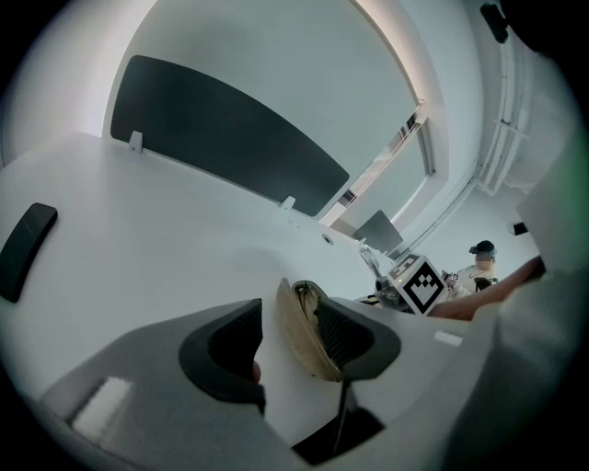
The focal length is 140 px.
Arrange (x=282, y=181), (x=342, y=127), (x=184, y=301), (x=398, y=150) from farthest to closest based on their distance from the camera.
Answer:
(x=398, y=150), (x=342, y=127), (x=282, y=181), (x=184, y=301)

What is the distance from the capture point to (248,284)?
0.221 meters

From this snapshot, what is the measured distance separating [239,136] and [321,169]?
281mm

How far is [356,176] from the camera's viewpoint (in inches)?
29.63

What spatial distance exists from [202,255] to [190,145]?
0.310 metres

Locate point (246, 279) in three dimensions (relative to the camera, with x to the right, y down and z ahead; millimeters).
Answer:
(-80, 79, 226)

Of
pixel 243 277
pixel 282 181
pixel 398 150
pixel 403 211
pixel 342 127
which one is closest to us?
pixel 243 277

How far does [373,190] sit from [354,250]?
515mm

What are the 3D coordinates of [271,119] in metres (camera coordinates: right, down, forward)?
(-0.055, -0.301, 0.304)

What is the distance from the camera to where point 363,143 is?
608 millimetres

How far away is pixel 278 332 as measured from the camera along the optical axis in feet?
0.617

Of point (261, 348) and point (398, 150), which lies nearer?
point (261, 348)

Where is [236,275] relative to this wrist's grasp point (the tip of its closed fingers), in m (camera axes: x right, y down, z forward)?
(-0.103, 0.018, 0.109)

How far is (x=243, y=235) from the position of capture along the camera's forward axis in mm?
296

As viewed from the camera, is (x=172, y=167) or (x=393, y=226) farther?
(x=393, y=226)

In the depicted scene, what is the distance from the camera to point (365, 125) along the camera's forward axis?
53.9 cm

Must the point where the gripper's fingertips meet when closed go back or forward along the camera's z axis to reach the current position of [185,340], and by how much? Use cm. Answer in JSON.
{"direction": "back", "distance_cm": 7.3}

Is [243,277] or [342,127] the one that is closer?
[243,277]

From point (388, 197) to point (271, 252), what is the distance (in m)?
1.166

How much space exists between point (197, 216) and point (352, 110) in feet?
2.397

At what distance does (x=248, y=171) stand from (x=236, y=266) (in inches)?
11.73

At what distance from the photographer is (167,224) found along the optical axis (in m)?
0.191

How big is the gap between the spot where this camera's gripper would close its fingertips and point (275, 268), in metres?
0.186

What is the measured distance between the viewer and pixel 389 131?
0.583 m

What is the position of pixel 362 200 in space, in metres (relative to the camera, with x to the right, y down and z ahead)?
(0.508, -0.243, 0.942)

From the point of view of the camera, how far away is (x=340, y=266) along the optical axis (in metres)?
0.481

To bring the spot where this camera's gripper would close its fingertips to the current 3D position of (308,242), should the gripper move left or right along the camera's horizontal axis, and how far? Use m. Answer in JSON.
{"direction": "right", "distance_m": 0.046}
